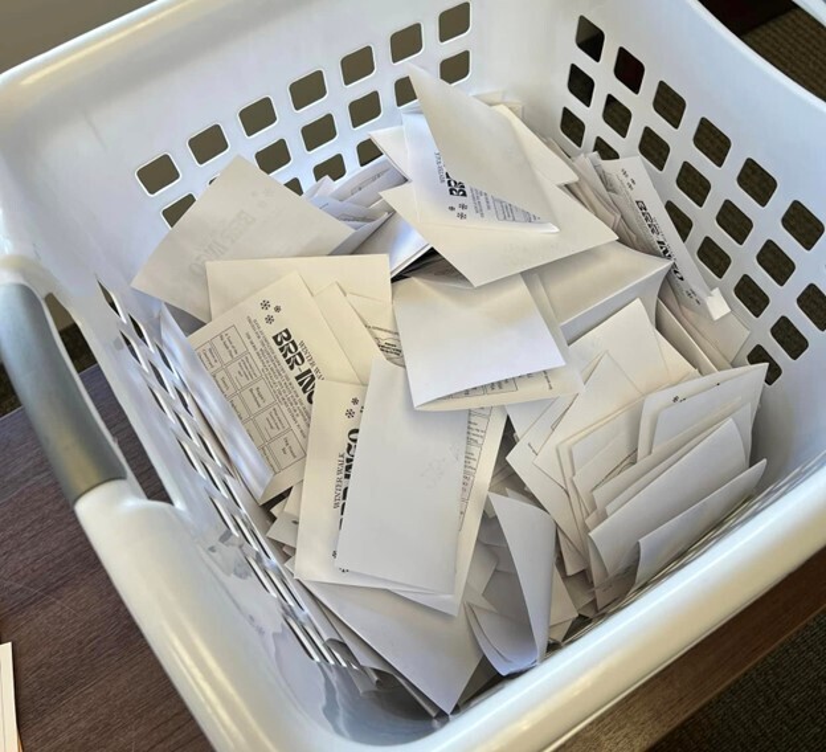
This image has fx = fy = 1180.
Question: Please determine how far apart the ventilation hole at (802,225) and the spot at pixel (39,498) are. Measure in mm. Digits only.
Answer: 526

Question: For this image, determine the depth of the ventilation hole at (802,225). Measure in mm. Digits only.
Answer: 784

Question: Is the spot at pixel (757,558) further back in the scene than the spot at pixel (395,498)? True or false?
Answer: false

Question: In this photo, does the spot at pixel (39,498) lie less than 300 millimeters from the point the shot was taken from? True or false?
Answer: false

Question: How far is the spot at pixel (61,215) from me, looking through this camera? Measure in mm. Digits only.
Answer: 454

